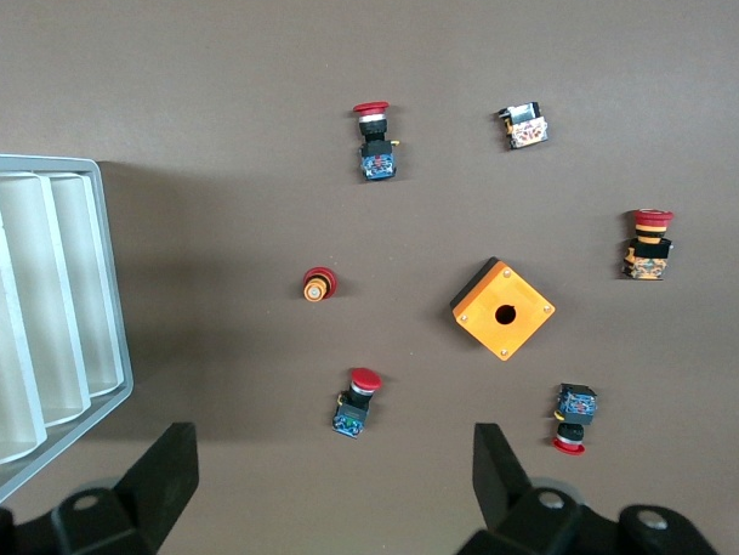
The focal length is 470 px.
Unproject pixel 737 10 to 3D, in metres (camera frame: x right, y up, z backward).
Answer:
(0.373, 0.271, -0.472)

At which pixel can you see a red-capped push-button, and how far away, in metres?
(354, 403), 0.563 metres

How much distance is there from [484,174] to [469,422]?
0.30m

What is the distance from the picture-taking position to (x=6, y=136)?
21.07 inches

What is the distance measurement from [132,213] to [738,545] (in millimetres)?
869

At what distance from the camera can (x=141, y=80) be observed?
0.52 m

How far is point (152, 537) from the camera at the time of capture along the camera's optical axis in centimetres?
12.2

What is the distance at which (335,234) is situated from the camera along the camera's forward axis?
0.54m

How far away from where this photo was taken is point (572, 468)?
593 mm

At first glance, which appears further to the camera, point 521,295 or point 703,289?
point 703,289

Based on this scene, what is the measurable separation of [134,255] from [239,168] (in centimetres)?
16.7

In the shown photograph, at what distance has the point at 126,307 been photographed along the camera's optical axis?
573 millimetres

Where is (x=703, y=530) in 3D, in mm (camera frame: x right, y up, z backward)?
(435, -329, -603)

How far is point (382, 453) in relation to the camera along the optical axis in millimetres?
600

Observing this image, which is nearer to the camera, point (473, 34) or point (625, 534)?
point (625, 534)

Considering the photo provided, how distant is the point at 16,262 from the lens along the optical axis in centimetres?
42.9

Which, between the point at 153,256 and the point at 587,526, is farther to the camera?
the point at 153,256

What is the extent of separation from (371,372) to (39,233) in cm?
37.5
